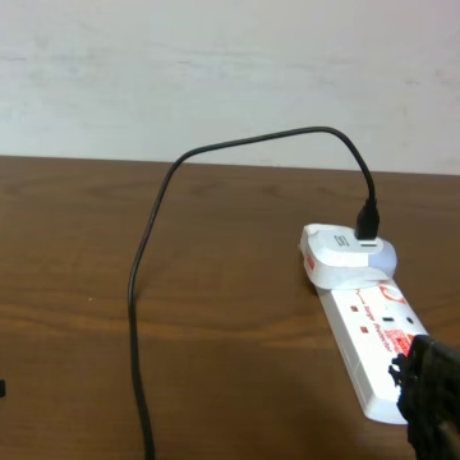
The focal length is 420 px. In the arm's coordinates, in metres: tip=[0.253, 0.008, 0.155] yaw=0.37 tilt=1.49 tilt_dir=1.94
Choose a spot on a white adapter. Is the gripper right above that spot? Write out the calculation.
White adapter: pixel (341, 249)
Where the gripper would land: below the picture
Offset right in the picture ≈ 0.123 m
Offset up in the picture ≈ 0.215 m
Picture right, in the arm's axes = (cos(yaw), sin(yaw)) = (cos(0.37), sin(0.37)) = (0.932, 0.362)
Picture up, in the arm's axes = (-sin(yaw), cos(yaw)) = (-0.362, 0.932)
Move = offset right · picture right + offset up · picture up = 0.123 · (0.932, 0.362) + 0.215 · (-0.362, 0.932) = (0.037, 0.245) m
Goal = tip + move = (0.253, 0.008) + (0.037, 0.245) = (0.290, 0.253) m
Distance to move = √(0.037² + 0.245²) = 0.248 m
Lined up (within 0.02 m)? 0.248 ≥ 0.02, so no
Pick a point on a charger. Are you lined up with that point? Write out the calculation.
Charger: pixel (133, 300)
Where the gripper would land: below the picture
Offset right in the picture ≈ -0.046 m
Offset up in the picture ≈ 0.215 m
Picture right, in the arm's axes = (cos(yaw), sin(yaw)) = (cos(0.37), sin(0.37)) = (0.932, 0.362)
Picture up, in the arm's axes = (-sin(yaw), cos(yaw)) = (-0.362, 0.932)
Move = offset right · picture right + offset up · picture up = -0.046 · (0.932, 0.362) + 0.215 · (-0.362, 0.932) = (-0.121, 0.184) m
Goal = tip + move = (0.253, 0.008) + (-0.121, 0.184) = (0.132, 0.192) m
Distance to move = √((-0.121)² + 0.184²) = 0.220 m
Lined up (within 0.02 m)? 0.220 ≥ 0.02, so no
